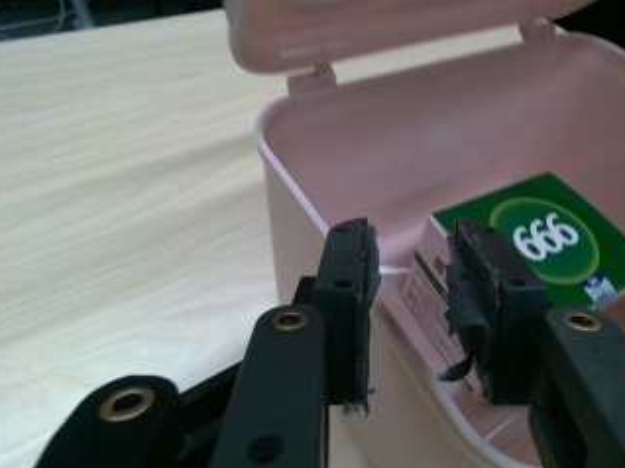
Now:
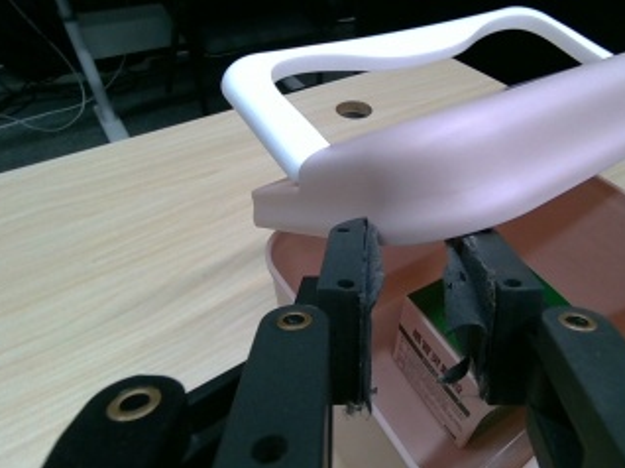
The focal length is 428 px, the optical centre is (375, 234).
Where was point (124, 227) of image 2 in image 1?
[88, 124]
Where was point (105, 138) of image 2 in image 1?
hidden
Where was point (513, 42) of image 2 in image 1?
out of view
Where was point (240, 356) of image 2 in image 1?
[219, 280]
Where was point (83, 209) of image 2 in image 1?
[38, 100]
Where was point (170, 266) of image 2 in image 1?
[140, 172]
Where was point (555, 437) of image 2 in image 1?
on the gripper
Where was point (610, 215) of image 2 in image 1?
out of view
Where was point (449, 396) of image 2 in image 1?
hidden
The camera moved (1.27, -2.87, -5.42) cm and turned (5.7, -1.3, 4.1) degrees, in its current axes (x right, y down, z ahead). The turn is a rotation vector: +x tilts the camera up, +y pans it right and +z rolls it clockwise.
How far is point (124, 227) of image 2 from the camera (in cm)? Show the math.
Match in image 1: (88, 124)
Lens distortion: small
Corrected for the turn = (88, 124) rotated by (-5.7, 1.3, -4.1) degrees = (101, 189)
Disparity in y = 189 - 227 = -38 px
Pixels from centre = 189 - 234 = -45 px
Depth = (focal length * move down - pixels from centre * move ahead) / disparity = (428 * (-2.87) - (-45) * (-5.42)) / (-38) = (-1228.36 - 243.9) / (-38) = -1472.26 / (-38) = 38.7 cm
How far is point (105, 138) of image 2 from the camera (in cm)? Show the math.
Match in image 1: hidden, so can't triangulate
Estimated depth ~ 153.9 cm
